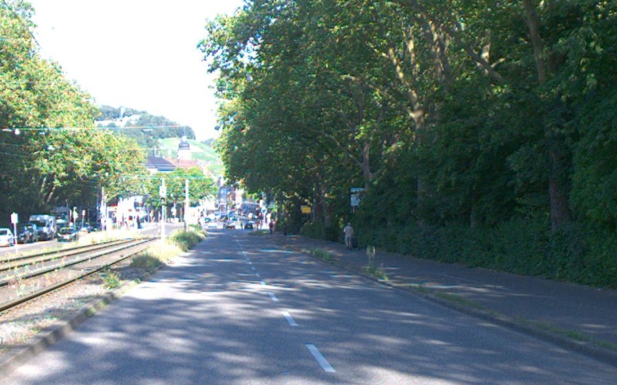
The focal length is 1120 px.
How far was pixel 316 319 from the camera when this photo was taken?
1981 cm

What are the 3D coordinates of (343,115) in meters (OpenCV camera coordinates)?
(2.39, -5.10, 78.58)

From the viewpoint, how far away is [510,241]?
36682mm

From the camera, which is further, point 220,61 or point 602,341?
point 220,61

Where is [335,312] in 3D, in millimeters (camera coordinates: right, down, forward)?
(517, 2204, 21499)

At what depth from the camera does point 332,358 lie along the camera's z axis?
1378 centimetres

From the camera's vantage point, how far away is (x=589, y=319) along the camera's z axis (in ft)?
60.4

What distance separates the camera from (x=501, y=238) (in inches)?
1509

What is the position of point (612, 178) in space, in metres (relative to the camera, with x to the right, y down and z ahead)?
(6.53, -0.27, 24.62)

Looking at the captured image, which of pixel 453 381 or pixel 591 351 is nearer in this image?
pixel 453 381

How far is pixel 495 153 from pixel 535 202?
3.26 m

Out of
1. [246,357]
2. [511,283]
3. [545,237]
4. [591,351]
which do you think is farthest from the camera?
[545,237]

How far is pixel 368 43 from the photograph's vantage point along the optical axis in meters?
55.2

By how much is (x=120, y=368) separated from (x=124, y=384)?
1466 mm

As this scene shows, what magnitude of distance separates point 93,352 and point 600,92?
15.6m

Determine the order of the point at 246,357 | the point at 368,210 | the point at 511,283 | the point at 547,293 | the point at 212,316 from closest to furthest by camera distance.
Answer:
the point at 246,357
the point at 212,316
the point at 547,293
the point at 511,283
the point at 368,210

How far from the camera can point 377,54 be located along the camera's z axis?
177 ft

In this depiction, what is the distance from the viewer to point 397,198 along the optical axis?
194 feet

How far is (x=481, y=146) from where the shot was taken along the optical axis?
36.2 metres

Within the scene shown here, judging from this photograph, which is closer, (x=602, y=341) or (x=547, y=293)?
(x=602, y=341)

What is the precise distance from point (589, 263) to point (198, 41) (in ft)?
93.0

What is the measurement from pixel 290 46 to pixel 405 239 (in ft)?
34.9

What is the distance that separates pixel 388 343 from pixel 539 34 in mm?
17695
